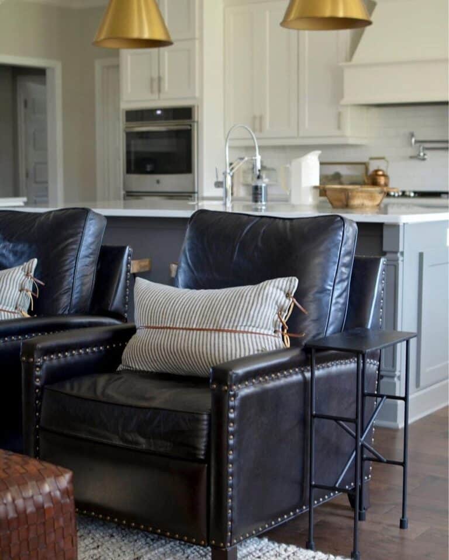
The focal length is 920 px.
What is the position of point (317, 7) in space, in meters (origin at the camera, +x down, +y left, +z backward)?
(-1.14, -0.39, -3.85)

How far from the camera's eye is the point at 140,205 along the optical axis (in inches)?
200

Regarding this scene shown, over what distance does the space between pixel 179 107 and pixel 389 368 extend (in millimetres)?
3975

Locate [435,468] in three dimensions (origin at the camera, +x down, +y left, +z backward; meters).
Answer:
(0.70, -0.78, -3.39)

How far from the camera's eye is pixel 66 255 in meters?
3.34

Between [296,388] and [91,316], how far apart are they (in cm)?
102

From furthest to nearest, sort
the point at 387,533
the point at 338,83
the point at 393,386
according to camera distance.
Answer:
1. the point at 338,83
2. the point at 393,386
3. the point at 387,533

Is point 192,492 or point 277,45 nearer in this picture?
point 192,492

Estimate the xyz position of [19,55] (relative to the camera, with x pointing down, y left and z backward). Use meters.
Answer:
(-2.01, 1.83, -8.23)

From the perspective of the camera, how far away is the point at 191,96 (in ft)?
24.0

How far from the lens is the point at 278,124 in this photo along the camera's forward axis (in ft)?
24.0

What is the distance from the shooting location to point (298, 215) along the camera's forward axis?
409 cm

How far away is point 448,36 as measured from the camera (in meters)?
6.44

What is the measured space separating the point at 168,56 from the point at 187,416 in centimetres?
550

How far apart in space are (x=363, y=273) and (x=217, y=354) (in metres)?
0.57

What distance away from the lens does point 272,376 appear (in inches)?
95.1

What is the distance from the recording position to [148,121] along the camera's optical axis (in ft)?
24.8

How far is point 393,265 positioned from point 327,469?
4.88ft

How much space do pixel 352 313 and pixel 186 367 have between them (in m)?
0.56

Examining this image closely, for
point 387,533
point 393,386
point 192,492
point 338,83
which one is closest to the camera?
point 192,492

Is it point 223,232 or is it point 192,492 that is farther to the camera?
point 223,232

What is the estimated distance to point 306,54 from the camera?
7.10 m

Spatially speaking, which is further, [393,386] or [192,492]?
[393,386]
